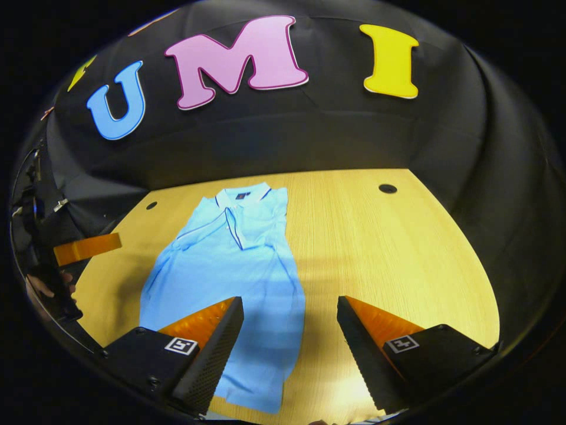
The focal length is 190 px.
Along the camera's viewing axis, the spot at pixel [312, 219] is 41.4 centimeters out.
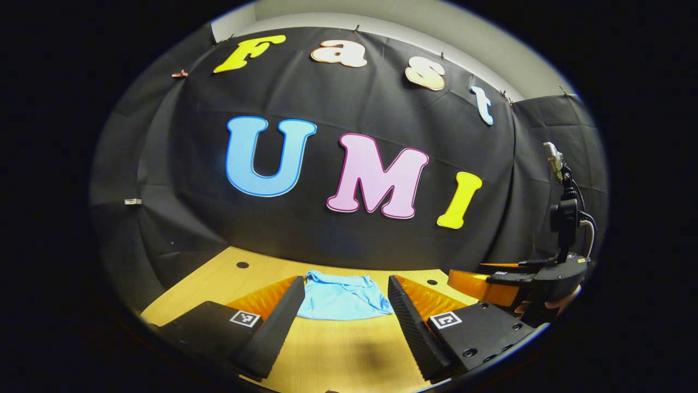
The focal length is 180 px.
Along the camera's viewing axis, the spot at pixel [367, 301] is 50.2 centimeters out.
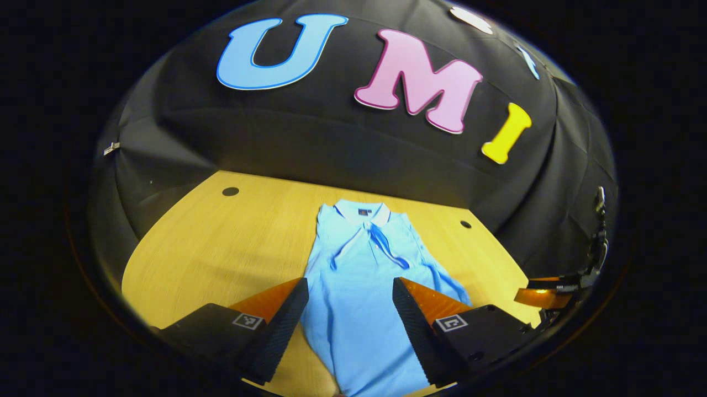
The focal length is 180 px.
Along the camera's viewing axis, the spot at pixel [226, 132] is 38.1 centimeters out.
